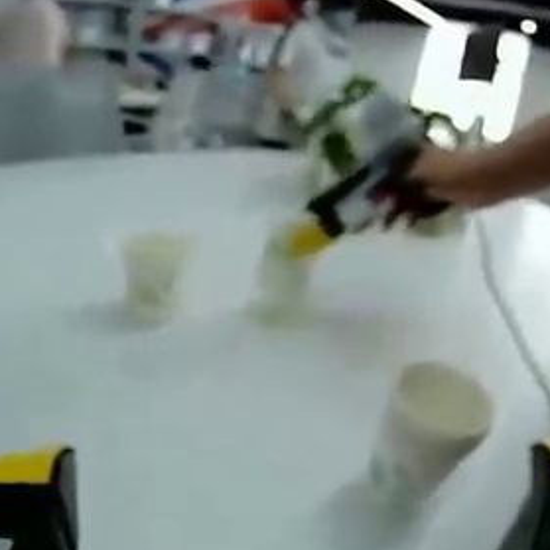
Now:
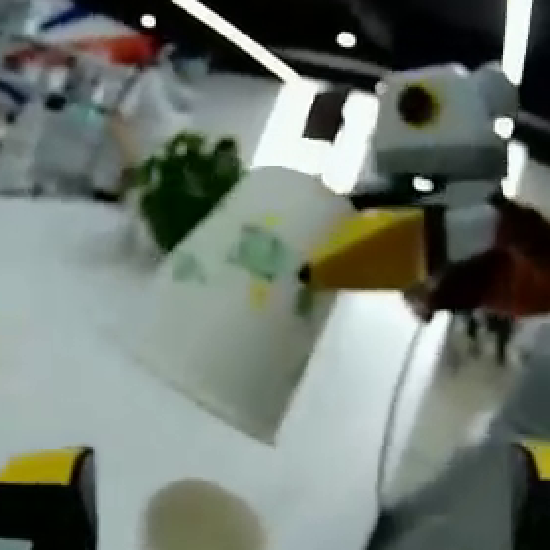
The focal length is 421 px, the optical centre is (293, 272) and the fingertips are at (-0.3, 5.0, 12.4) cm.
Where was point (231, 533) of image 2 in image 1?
[466, 399]
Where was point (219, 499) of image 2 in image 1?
[449, 374]
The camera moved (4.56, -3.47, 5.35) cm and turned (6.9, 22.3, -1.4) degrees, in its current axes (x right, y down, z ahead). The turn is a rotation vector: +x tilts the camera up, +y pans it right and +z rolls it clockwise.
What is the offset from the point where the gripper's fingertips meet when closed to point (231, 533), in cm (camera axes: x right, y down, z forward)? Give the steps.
In image 1: (466, 399)
Lens distortion: too large to triangulate
Depth by eye: about 21.0 cm
Right of the camera: about -3.6 cm
Down from the camera: about 15.3 cm
From the fingertips = (right, down, depth) - fingertips = (-3.6, 15.3, 21.0) - (-0.3, 5.0, 12.4) = (-3.3, 10.3, 8.6) cm
If I closed now, would that point be between the fingertips? no
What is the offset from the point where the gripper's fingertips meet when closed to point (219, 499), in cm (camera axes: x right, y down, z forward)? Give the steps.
In image 1: (449, 374)
Lens distortion: too large to triangulate
Depth by eye: about 22.8 cm
Right of the camera: about -4.5 cm
Down from the camera: about 13.9 cm
From the fingertips = (right, down, depth) - fingertips = (-4.5, 13.9, 22.8) - (-0.3, 5.0, 12.4) = (-4.2, 8.9, 10.4) cm
If I closed now, would that point be between the fingertips? no
